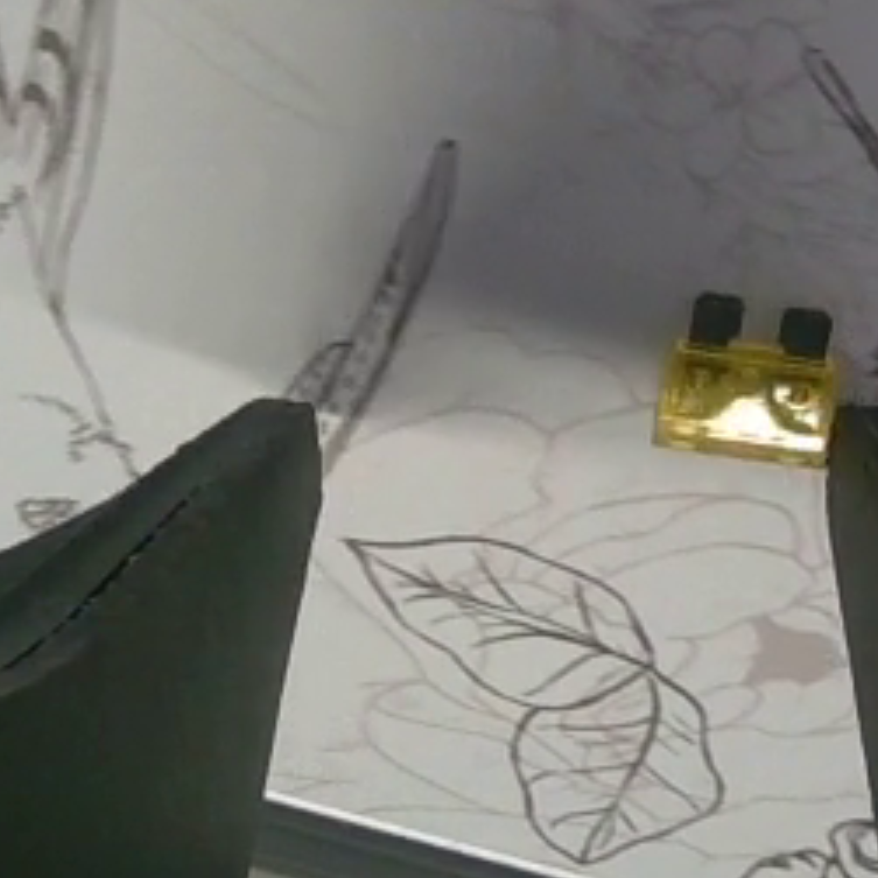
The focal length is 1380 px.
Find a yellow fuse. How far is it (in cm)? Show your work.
Position in the image: (739, 400)
Edge pixels: (666, 366), (832, 391)
Span in the image = √((832 − 666)² + (391 − 366)²) = 168 px
Real span ≈ 1.8 cm
Depth = focal length × real span / span in the image = 1380 × 1.8 / 168 = 14.8 cm
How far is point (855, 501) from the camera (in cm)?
13.2
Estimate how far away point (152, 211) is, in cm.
14.6
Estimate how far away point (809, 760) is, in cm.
18.1
